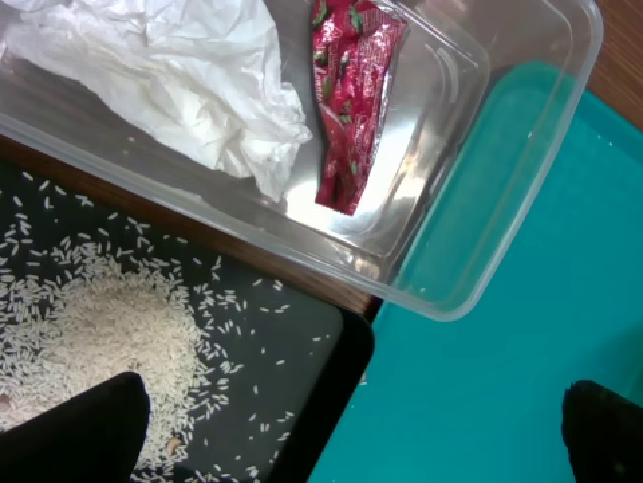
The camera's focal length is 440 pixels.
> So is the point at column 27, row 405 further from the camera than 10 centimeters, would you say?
yes
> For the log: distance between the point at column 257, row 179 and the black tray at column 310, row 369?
around 14.8 centimeters
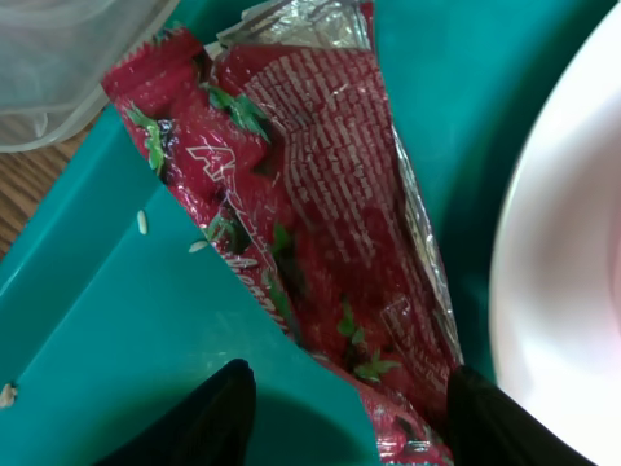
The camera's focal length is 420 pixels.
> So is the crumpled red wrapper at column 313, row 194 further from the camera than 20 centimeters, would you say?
no
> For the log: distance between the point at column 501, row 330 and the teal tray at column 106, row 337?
around 11.1 centimeters
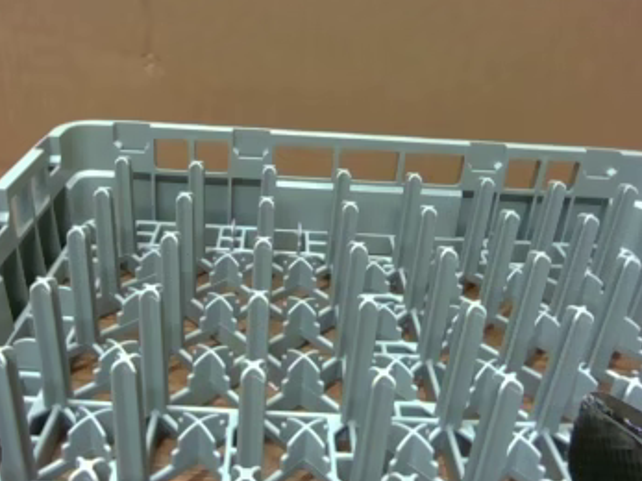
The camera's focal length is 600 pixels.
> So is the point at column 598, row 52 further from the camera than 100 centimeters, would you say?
no
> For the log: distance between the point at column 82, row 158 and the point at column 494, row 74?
around 37.7 centimeters
